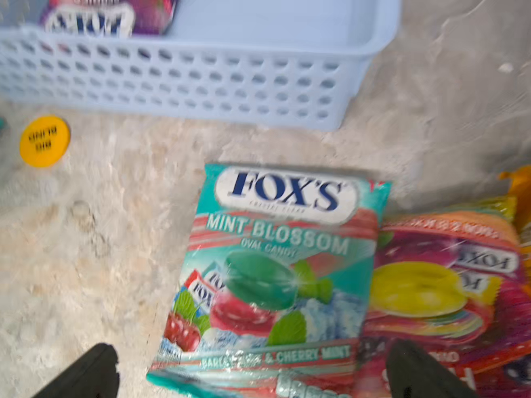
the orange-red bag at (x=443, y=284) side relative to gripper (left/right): Right
